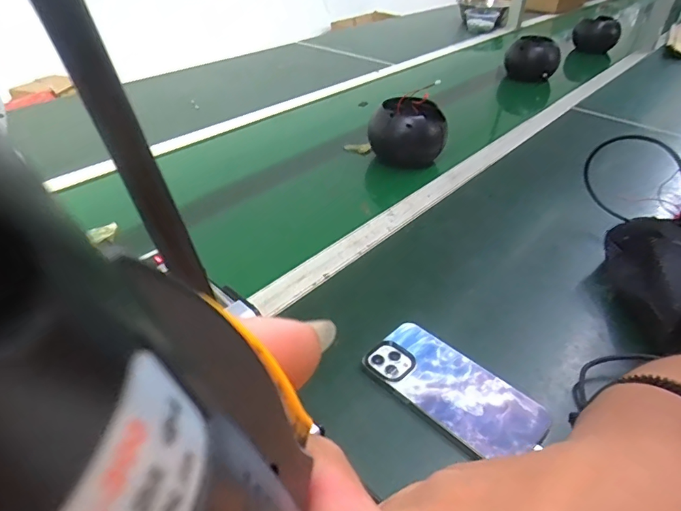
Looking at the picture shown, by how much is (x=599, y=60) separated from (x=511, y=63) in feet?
0.828

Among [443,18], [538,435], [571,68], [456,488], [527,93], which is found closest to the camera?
[456,488]

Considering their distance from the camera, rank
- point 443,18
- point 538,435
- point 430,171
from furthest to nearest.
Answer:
point 443,18 → point 430,171 → point 538,435

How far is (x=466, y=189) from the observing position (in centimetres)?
71.2

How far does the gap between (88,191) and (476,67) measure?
4.039 feet

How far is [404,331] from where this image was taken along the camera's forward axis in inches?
18.83

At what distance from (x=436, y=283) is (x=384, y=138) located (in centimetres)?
29.0

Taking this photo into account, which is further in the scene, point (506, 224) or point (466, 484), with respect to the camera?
point (506, 224)

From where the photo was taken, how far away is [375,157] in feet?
2.652

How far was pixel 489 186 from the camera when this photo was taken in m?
0.706

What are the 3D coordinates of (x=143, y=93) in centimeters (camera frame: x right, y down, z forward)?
(-60.2, -49.4, 142.7)

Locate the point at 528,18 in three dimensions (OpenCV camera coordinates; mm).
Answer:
(621, -786, 1547)

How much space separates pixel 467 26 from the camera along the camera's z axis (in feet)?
4.931

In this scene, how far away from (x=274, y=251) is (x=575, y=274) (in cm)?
59.3

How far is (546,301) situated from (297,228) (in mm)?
539

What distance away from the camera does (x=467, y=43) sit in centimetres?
150.4

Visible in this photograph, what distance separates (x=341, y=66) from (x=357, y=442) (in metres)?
1.150

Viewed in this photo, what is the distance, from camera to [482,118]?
1.603m

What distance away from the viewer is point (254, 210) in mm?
968

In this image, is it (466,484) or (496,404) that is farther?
(496,404)

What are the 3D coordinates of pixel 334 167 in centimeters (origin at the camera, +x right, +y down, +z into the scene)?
(-1.2, -16.5, 87.2)

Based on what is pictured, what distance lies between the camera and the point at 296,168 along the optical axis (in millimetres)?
910

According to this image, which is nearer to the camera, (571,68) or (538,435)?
(538,435)
